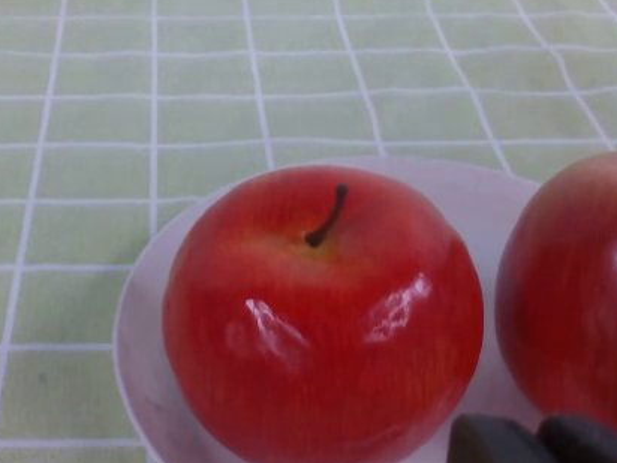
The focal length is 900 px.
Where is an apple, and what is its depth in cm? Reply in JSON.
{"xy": [322, 309], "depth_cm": 20.7}
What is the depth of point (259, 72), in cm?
43.1
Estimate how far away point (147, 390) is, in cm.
28.2
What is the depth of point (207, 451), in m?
0.261
